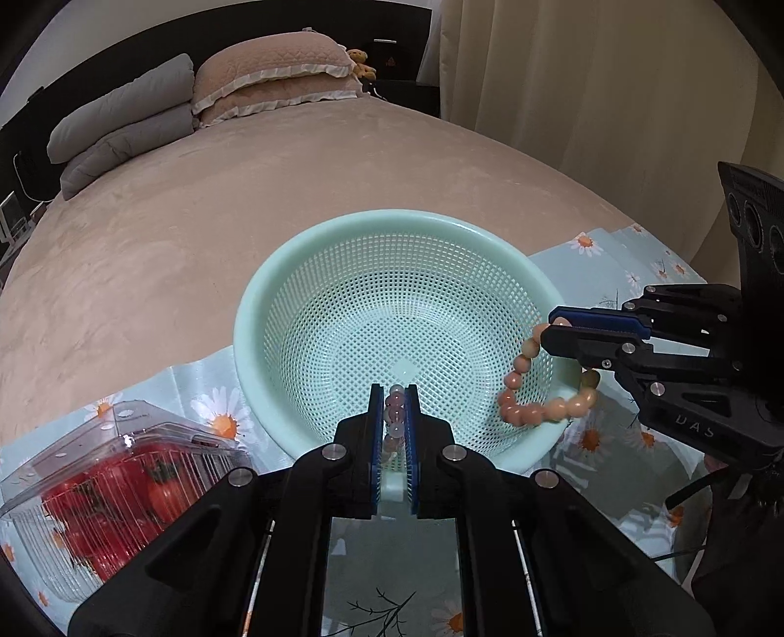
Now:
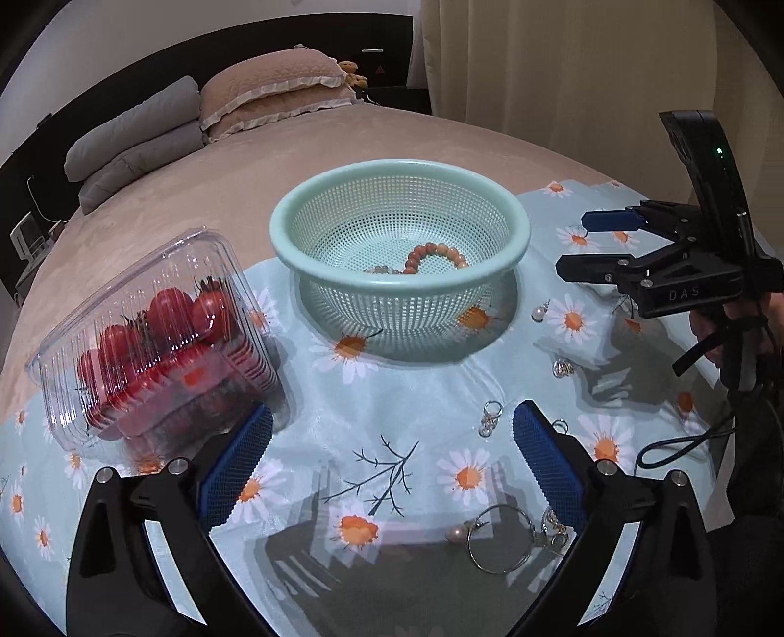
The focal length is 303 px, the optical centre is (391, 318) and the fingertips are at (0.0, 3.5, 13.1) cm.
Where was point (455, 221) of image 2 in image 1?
[472, 292]
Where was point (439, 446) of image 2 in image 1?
[434, 597]
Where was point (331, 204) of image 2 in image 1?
[322, 271]
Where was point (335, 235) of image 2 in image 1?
[325, 306]
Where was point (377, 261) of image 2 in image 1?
[376, 353]
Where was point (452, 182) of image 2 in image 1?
[468, 247]
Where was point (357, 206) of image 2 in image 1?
[354, 267]
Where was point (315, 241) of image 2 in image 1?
[301, 312]
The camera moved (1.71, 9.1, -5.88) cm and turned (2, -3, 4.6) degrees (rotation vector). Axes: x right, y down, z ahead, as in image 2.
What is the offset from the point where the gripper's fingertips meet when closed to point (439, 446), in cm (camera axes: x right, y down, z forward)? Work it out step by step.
Match in image 1: (434, 597)
Lens distortion: too large to triangulate
Depth ~ 17.5 cm
Right of the camera ~ 3.0 cm
Down from the camera ~ 7.9 cm
From the fingertips = (right, down, depth) - fingertips = (3.0, 7.9, 17.5) - (0.0, 3.5, 13.1) = (3.0, 4.4, 4.4) cm
Would closing now pinch that exact spot? no
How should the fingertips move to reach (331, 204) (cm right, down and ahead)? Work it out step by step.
Match in image 1: (322, 271)
Lens distortion: too large to triangulate
Depth ~ 28.8 cm
Right of the camera ~ -6.0 cm
Down from the camera ~ -11.6 cm
From the fingertips = (right, down, depth) - fingertips = (-6.0, -11.6, 28.8) - (0.0, 3.5, 13.1) = (-6.0, -15.1, 15.7) cm
Would closing now pinch that exact spot? no
